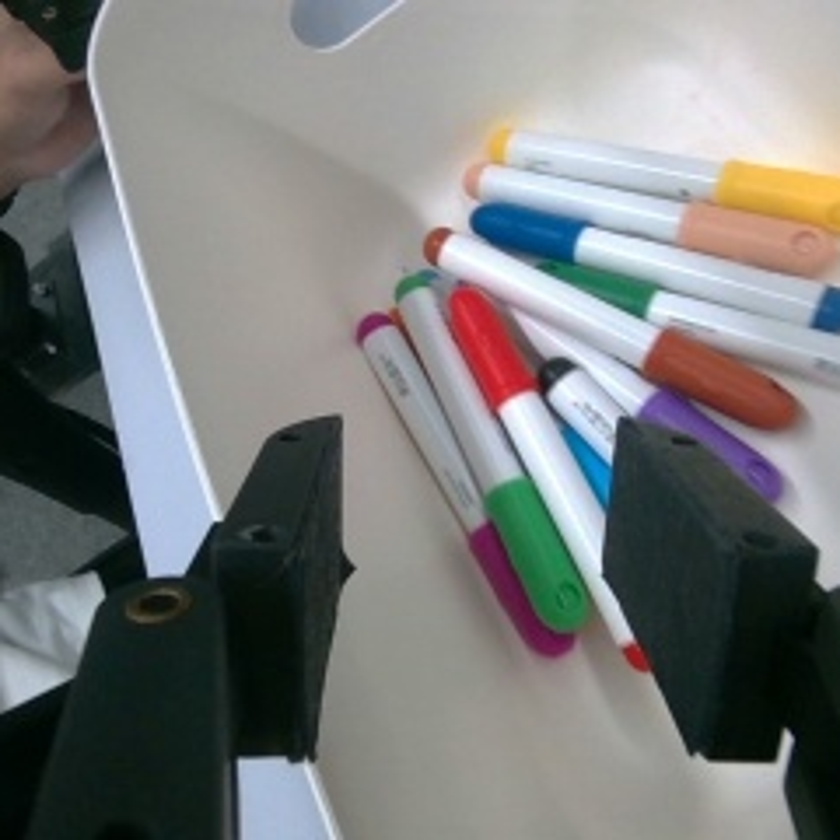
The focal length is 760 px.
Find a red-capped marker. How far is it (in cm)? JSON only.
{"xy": [677, 362], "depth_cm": 23.5}
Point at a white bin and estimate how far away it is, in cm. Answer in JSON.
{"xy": [292, 148], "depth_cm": 26.1}
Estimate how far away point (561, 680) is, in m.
0.22
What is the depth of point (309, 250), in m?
0.26
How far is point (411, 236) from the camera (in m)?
0.31
